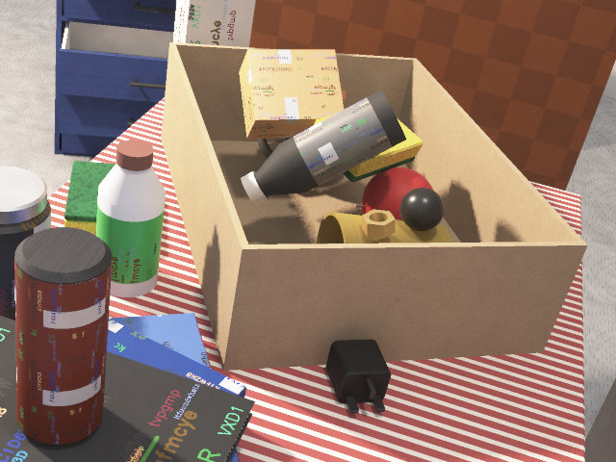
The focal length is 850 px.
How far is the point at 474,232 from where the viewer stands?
0.89 metres

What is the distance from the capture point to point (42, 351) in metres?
0.48

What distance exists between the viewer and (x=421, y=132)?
1.01 m

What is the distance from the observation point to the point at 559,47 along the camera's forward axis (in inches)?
47.03

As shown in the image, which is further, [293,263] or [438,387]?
[438,387]

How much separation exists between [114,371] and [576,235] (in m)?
0.40

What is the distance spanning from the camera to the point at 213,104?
0.99 meters

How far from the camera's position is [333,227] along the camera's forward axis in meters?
0.80

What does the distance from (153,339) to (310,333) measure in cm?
12.6

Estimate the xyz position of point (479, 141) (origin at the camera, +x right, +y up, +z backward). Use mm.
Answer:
(177, 92, -878)

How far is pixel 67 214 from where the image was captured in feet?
2.57

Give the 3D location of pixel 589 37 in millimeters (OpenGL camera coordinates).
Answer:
(390, 269, -1177)

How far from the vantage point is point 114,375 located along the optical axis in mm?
591

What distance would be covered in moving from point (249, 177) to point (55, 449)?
34.6 centimetres

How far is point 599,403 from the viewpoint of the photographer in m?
1.80

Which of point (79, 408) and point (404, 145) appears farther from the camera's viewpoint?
point (404, 145)

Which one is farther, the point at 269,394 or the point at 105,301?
the point at 269,394

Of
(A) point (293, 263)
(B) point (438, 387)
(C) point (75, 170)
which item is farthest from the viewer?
(C) point (75, 170)

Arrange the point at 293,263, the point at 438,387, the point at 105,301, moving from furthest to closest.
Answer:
the point at 438,387
the point at 293,263
the point at 105,301

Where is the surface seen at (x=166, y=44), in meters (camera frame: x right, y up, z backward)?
(-0.376, 0.497, -2.269)

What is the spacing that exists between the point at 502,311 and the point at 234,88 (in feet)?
1.40

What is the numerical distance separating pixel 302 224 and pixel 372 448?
30.5cm

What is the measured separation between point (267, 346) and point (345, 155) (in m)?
0.20
